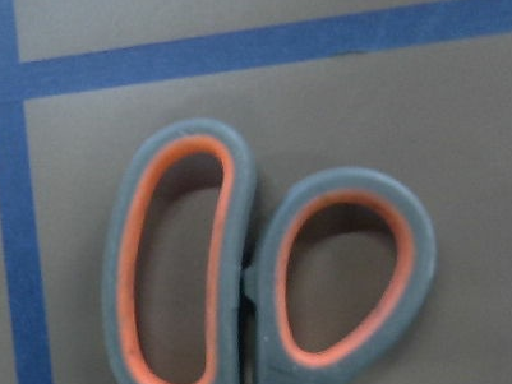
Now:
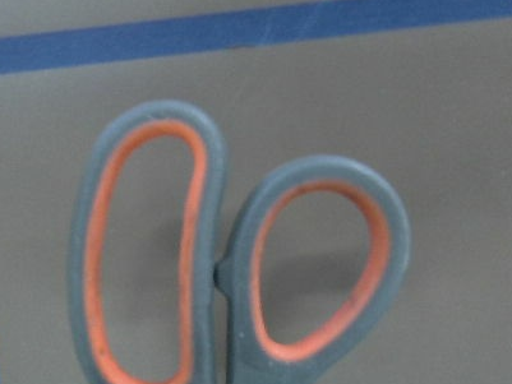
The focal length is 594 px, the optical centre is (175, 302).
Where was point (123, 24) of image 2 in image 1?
[214, 35]
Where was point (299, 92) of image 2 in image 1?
[419, 102]
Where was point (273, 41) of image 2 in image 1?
[388, 46]
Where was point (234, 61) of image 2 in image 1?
[341, 70]
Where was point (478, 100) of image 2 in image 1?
out of view
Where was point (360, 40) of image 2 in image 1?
[493, 41]
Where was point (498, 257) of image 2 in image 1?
out of view
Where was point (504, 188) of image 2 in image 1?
out of view
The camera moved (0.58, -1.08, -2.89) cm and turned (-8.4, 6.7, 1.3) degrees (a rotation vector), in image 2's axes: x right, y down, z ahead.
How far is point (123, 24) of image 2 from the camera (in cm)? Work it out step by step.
Same point in image 1: (214, 35)
Lens distortion: small
Without the rotation = (214, 35) rotated by (8.4, -6.7, -1.3) degrees = (137, -78)
Shift in y = -78 - 24 = -102 px
Pixels from centre = -78 - 302 = -380 px
Depth = (focal length * move down - pixels from centre * move ahead) / shift = (594 * (-1.08) - (-380) * (-2.89)) / (-102) = (-641.52 - 1098.2) / (-102) = -1739.72 / (-102) = 17.1 cm
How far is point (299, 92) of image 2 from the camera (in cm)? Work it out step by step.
Same point in image 1: (419, 102)
Lens distortion: small
Without the rotation = (419, 102) rotated by (8.4, -6.7, -1.3) degrees = (348, 5)
Shift in y = 5 - 92 = -87 px
Pixels from centre = 5 - 302 = -297 px
Depth = (focal length * move down - pixels from centre * move ahead) / shift = (594 * (-1.08) - (-297) * (-2.89)) / (-87) = (-641.52 - 858.33) / (-87) = -1499.85 / (-87) = 17.2 cm
